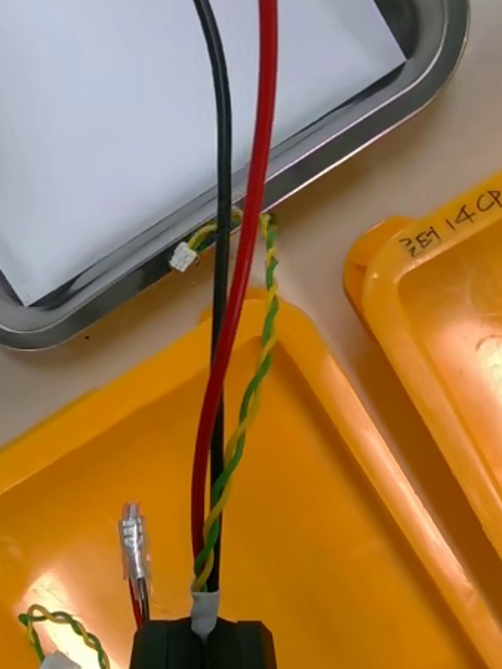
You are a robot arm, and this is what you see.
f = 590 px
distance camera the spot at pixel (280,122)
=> Somewhere near 27.3 cm.
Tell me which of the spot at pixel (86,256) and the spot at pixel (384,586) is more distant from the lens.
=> The spot at pixel (384,586) lies farther out.
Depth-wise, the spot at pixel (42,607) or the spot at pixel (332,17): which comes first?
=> The spot at pixel (332,17) is the nearer one.
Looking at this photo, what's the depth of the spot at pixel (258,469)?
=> That's 32.1 cm.
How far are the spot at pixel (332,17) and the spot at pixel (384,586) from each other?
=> That's roughly 30.4 cm.
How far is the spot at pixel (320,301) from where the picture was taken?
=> About 30.3 cm.
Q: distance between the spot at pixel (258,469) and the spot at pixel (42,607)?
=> I get 15.6 cm.
